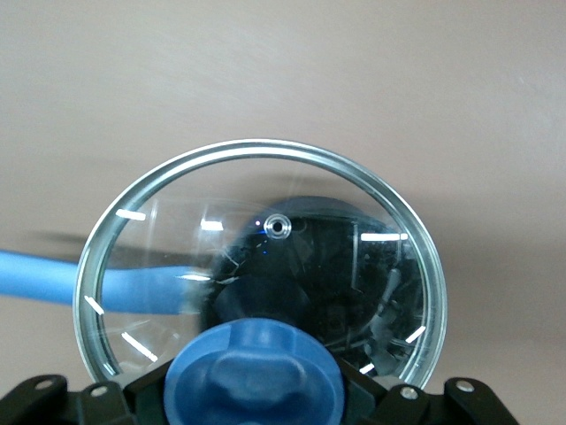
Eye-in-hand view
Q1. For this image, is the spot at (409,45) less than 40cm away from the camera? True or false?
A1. True

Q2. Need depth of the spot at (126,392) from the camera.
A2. Estimated at 10.9cm.

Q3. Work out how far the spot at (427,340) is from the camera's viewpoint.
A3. Close to 16.1cm.

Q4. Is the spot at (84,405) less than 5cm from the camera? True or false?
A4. False

